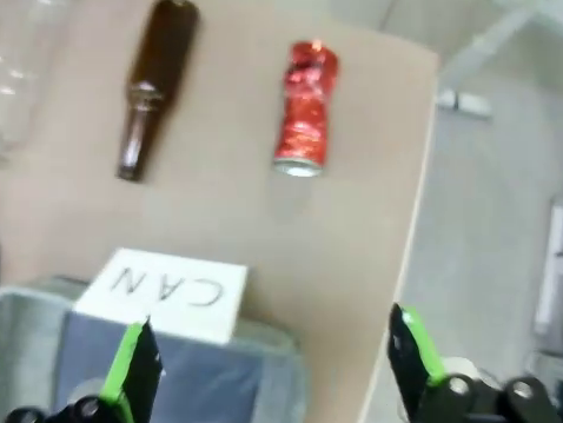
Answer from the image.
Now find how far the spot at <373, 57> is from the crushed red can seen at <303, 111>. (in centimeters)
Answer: about 12.7 centimeters
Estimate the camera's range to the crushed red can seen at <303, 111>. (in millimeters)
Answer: about 397 millimeters
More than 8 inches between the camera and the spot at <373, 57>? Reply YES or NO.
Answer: YES
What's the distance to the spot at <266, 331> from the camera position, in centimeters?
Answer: about 37.3 centimeters
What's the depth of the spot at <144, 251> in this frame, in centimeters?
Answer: about 41.6 centimeters
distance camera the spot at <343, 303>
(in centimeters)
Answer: about 42.4 centimeters
